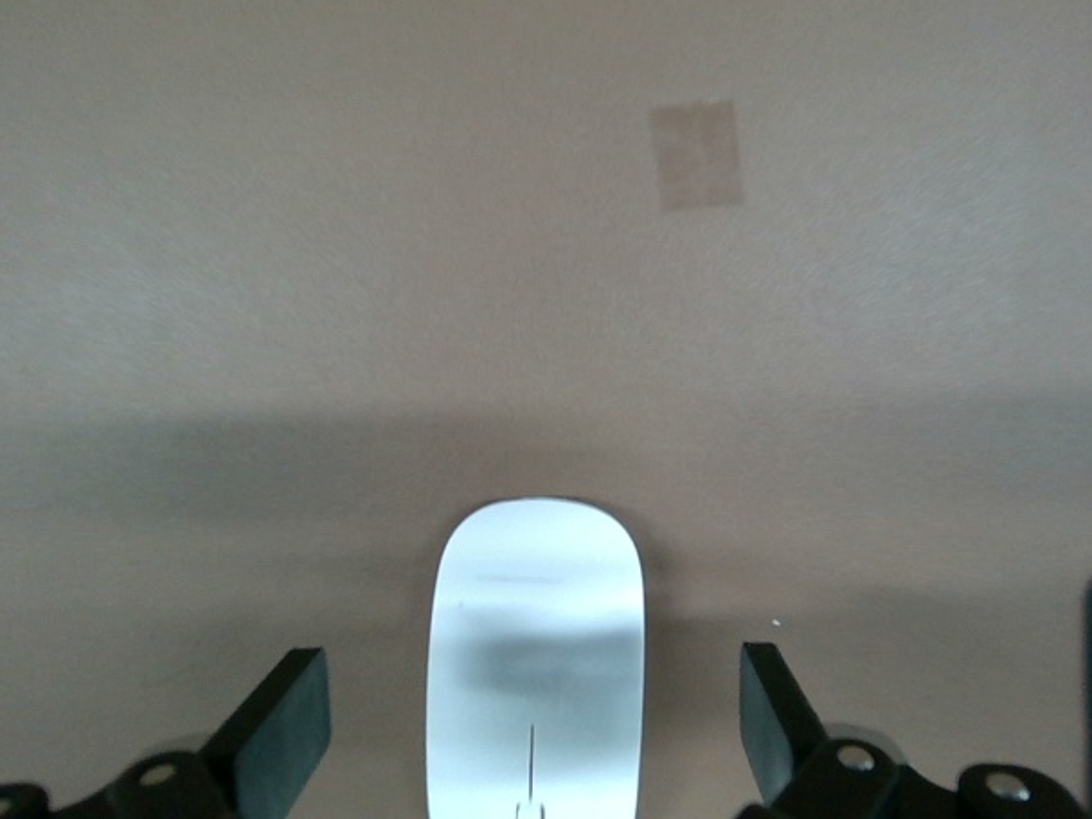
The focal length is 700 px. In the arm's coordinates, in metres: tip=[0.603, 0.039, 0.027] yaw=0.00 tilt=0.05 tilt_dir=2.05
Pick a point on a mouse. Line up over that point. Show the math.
Mouse: at (537, 663)
Where the gripper would land: (545, 621)
Gap right in the picture: about -0.003 m
Gap up in the picture: about -0.011 m
Picture right, in the arm's axes = (cos(yaw), sin(yaw)) = (cos(0.00), sin(0.00)) = (1.000, 0.000)
Picture up, in the arm's axes = (-sin(yaw), cos(yaw)) = (0.000, 1.000)
Move = gap right * picture right + gap up * picture up = -0.003 * (1.000, 0.000) + (-0.011) * (0.000, 1.000) = (-0.003, -0.011) m
New position = tip + move = (0.603, 0.039) + (-0.003, -0.011) = (0.600, 0.028) m
Distance to move = sqrt((-0.003)^2 + (-0.011)^2) = 0.011 m
Lined up to begin with (within 0.02 m)? 0.011 < 0.02, so yes
